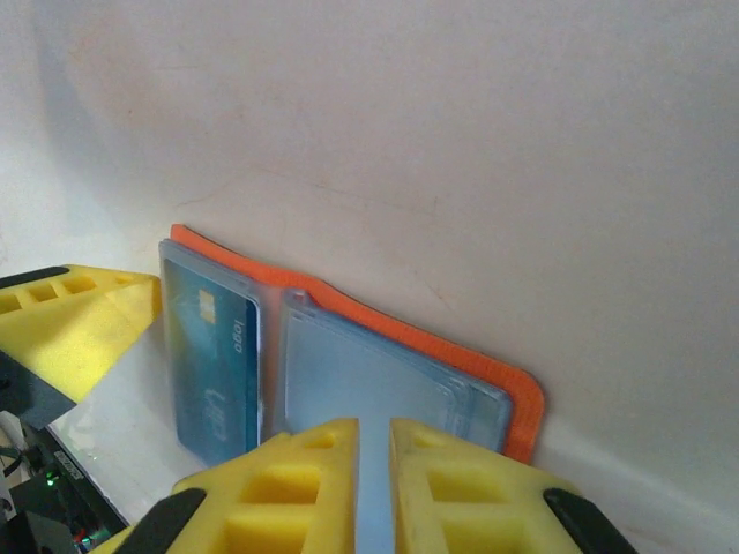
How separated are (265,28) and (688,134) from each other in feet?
0.342

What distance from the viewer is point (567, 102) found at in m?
0.081

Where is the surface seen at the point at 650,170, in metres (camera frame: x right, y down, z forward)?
(0.048, -0.018, 0.076)

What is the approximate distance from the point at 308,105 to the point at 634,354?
9.5cm

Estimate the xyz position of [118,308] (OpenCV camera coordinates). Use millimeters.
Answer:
(-99, 13, 178)

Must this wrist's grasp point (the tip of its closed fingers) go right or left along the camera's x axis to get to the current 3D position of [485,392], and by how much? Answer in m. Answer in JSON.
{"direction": "right", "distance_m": 0.025}

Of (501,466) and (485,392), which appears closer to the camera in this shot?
(501,466)

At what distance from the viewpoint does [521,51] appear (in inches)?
3.31

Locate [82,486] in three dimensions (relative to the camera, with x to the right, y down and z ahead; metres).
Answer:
(-0.227, 0.167, 0.358)

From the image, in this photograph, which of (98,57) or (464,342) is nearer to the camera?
(464,342)

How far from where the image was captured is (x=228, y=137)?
0.472ft

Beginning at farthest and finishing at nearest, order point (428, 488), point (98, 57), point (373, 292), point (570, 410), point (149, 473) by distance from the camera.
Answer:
point (149, 473)
point (98, 57)
point (373, 292)
point (570, 410)
point (428, 488)

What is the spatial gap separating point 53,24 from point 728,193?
0.256 meters

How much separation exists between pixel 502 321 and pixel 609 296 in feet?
0.074

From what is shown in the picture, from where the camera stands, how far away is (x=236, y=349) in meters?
0.151

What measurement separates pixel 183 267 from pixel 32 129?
165mm

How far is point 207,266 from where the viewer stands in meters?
0.155

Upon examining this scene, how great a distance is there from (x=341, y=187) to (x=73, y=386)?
0.147 m

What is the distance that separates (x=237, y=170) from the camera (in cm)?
14.5

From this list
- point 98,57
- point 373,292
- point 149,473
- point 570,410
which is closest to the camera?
point 570,410

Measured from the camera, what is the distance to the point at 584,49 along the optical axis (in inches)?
3.05

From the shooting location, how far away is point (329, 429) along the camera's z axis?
0.275ft

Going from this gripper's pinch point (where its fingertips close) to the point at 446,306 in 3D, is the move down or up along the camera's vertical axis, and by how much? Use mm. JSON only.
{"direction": "up", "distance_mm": 27}

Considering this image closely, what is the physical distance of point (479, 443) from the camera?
10.6cm

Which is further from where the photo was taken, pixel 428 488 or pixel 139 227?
pixel 139 227

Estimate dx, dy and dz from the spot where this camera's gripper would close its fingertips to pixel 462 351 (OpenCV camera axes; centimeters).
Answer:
(2.1, -1.6, 1.3)

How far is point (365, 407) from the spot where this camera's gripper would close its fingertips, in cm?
3.1
